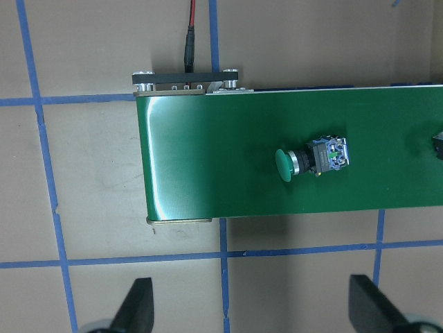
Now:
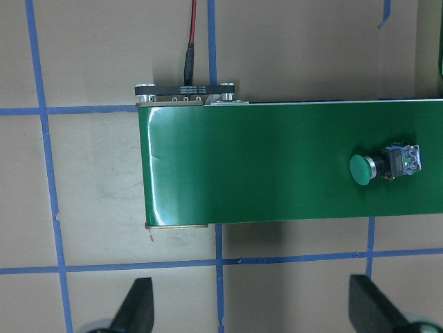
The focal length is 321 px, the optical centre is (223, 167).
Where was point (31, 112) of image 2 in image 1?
[25, 103]
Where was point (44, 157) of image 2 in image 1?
[41, 150]
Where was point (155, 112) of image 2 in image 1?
[154, 102]
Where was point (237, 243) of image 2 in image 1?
[241, 236]
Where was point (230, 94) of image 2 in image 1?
[234, 81]
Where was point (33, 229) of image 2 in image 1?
[33, 223]
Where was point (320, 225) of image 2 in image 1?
[328, 216]
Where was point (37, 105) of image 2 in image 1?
[30, 95]
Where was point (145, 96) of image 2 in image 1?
[142, 85]
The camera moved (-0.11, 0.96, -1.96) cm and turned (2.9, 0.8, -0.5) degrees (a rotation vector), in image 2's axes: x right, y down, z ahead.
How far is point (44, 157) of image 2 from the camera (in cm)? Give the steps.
Match in image 1: (41, 150)
Lens distortion: small
Corrected for the turn = (41, 150) rotated by (-2.9, -0.8, 0.5) degrees = (35, 165)
Disparity in x = 35 - 44 = -9 px, too small to triangulate
Depth by eye ≈ 45.7 cm
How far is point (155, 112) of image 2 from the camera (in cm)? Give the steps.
Match in image 1: (154, 102)
Lens distortion: small
Corrected for the turn = (154, 102) rotated by (-2.9, -0.8, 0.5) degrees = (150, 118)
Disparity in y = 118 - 112 = 6 px, too small to triangulate
Depth by eye ≈ 38.3 cm
